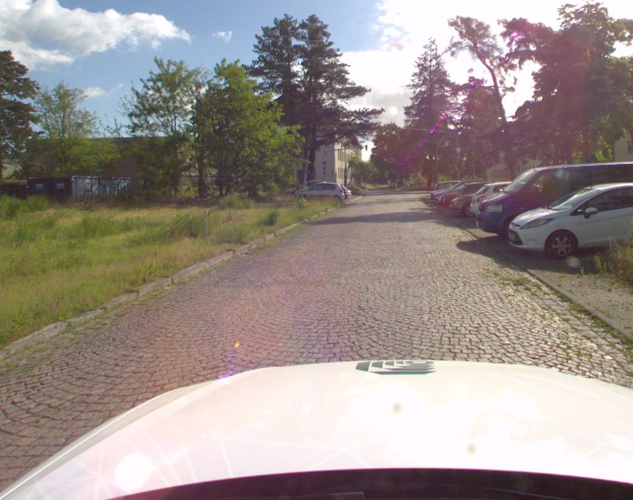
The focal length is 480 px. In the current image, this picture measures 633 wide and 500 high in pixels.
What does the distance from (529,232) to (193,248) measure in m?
7.23

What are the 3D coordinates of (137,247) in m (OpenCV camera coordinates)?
(-3.69, -0.11, 10.91)

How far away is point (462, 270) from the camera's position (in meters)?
8.13

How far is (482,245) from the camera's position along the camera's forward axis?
1151 centimetres

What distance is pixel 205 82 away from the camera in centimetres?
3348

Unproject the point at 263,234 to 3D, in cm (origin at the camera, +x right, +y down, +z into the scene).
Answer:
(-146, -51, 1443)

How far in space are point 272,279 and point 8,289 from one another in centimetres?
364

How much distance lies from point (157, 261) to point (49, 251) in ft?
9.75

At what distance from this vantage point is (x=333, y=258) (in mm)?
9699

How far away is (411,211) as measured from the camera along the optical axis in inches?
916

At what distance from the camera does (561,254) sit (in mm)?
9123

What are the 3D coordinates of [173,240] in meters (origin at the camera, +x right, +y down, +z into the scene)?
(-3.21, -0.27, 11.80)

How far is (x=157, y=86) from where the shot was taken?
1348 inches

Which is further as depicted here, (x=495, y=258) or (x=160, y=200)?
(x=160, y=200)

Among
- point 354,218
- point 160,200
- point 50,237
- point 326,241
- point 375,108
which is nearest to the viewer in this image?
point 326,241

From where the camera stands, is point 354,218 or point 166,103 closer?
point 354,218

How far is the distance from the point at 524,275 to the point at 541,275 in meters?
0.28

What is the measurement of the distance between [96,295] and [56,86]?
225ft

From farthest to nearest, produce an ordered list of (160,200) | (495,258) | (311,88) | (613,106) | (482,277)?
(311,88)
(613,106)
(160,200)
(495,258)
(482,277)

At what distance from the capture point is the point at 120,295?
723 centimetres

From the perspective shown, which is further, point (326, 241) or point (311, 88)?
point (311, 88)

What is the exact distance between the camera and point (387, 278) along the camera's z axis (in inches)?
298

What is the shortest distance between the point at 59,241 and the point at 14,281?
4389mm
